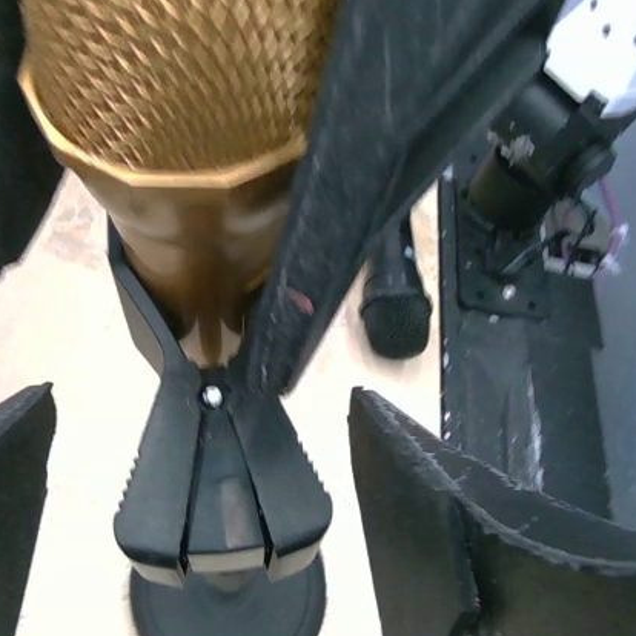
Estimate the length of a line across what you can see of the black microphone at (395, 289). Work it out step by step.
Actual span ~ 4.2 cm
Endpoints: (362, 298), (422, 283)
Span in the image = sqrt((422 - 362)**2 + (298 - 283)**2) = 62 px
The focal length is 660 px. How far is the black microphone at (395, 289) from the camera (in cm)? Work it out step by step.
Distance from the camera = focal length * actual span / span in the image = 660 * 4.2 / 62 = 44.7 cm
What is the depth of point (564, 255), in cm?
52.7
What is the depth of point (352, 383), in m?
0.457
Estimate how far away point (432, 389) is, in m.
0.464
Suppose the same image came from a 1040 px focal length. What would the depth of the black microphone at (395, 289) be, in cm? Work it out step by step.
Distance from the camera = focal length * actual span / span in the image = 1040 * 4.2 / 62 = 70.5 cm
